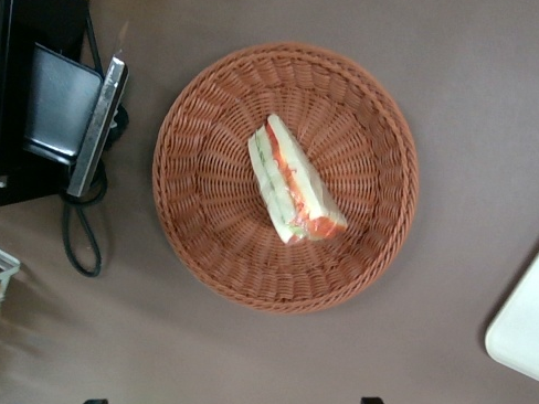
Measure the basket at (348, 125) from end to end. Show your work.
Physical size ≈ 29.1 cm
Edge pixels: (286, 43), (286, 312)
Size in pixels = 312 - 43 = 269 px
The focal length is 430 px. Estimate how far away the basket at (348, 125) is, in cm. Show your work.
Distance = focal length * physical size / size in pixels = 430 * 29.1 / 269 = 46.5 cm
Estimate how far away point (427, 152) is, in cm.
49.1
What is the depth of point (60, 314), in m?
0.619
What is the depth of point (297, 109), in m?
0.478
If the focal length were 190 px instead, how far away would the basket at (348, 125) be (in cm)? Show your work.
Distance = focal length * physical size / size in pixels = 190 * 29.1 / 269 = 20.6 cm
